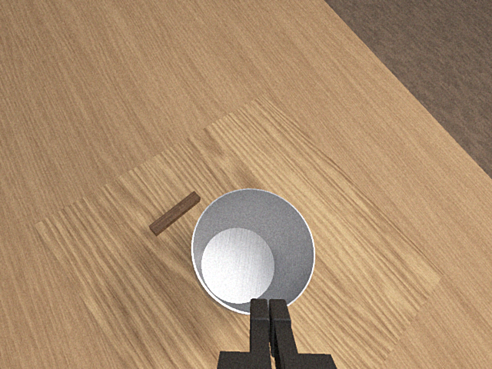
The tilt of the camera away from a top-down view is 28°.
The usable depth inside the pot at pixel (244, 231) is 9 centimeters.
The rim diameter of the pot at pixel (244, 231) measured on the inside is 11 centimeters.
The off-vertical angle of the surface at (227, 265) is 90°.
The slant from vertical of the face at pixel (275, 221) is 8°.
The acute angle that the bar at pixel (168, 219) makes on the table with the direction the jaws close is 47°.
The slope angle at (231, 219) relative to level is 75°.
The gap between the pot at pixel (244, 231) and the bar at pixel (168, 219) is 4 centimeters.
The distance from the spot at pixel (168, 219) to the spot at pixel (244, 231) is 9 centimeters.
